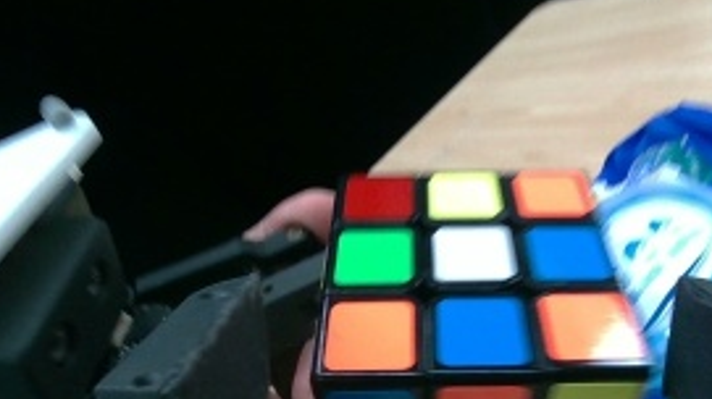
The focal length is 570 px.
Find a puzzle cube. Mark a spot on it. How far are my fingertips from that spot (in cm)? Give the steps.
Where the fingertips would meet: pixel (464, 308), depth ≈ 11.2 cm
Puzzle cube: pixel (484, 360), depth ≈ 9.5 cm
Forward = object depth − fingertip depth = 9.5 − 11.2 = -1.7 cm
Right of the fingertips ≈ 0.2 cm
Down from the fingertips ≈ 0.8 cm
Total distance = √(forward² + right² + down²) = √((-1.7)² + 0.2² + 0.8²) = 1.9 cm
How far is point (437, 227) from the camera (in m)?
0.120
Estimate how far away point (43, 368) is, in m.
0.104
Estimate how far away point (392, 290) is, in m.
0.108
